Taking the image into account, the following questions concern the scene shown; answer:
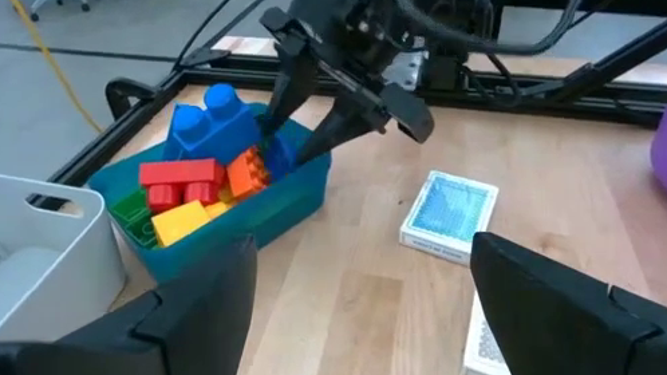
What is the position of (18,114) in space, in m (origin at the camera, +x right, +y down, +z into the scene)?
(-1.702, -0.393, 2.256)

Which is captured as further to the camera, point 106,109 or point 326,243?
point 106,109

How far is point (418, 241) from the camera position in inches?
14.62

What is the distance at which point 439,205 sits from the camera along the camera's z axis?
1.293 ft

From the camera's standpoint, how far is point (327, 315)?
33.2 centimetres

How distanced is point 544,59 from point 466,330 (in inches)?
19.68

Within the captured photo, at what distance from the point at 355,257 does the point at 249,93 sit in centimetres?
31.8

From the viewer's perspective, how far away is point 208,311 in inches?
2.94

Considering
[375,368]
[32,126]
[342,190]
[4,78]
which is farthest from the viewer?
[4,78]

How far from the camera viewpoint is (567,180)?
1.452ft

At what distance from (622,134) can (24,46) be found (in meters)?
3.670

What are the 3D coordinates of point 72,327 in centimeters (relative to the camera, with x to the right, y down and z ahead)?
(-18.2, 9.8, 29.9)

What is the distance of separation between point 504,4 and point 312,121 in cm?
50.0

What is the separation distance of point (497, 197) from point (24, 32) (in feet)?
12.911

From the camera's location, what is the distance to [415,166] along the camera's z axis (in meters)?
0.467

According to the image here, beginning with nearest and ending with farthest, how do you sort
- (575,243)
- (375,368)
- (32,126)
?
(375,368)
(575,243)
(32,126)

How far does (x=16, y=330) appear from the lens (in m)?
0.250

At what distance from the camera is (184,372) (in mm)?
66

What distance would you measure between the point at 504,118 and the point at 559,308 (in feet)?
1.645

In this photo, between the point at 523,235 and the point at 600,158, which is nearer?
the point at 523,235

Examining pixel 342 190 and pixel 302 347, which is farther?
pixel 342 190

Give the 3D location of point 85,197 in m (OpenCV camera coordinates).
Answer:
(-0.190, 0.008, 0.324)

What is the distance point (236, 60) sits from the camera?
0.638 metres
